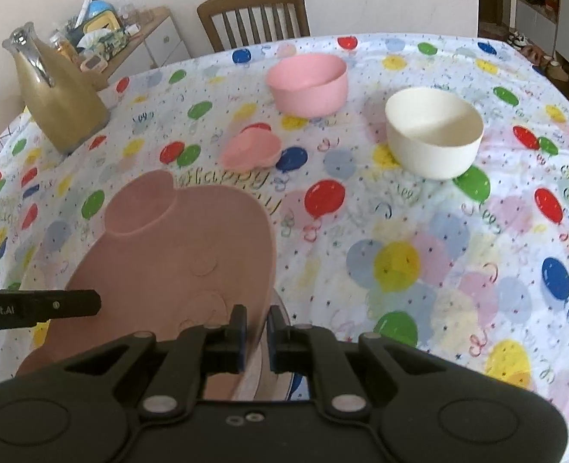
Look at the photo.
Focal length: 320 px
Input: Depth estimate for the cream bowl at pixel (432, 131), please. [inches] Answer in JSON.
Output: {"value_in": 13.7}
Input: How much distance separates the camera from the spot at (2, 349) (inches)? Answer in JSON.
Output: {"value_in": 11.0}
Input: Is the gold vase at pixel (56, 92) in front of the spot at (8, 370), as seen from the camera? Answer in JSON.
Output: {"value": false}
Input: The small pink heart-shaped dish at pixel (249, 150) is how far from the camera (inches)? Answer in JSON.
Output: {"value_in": 14.8}
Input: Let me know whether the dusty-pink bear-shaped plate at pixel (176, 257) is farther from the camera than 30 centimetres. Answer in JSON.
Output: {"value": false}
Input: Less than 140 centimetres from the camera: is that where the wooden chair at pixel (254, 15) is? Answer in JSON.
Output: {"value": true}
